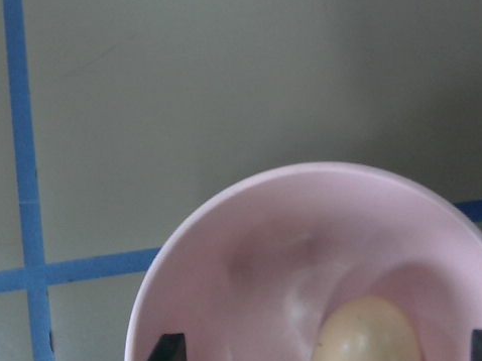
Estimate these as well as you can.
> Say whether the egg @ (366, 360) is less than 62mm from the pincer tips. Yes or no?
Yes
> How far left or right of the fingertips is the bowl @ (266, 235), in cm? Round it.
Around 2cm to the left.
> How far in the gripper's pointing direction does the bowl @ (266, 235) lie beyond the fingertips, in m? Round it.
Close to 0.03m.
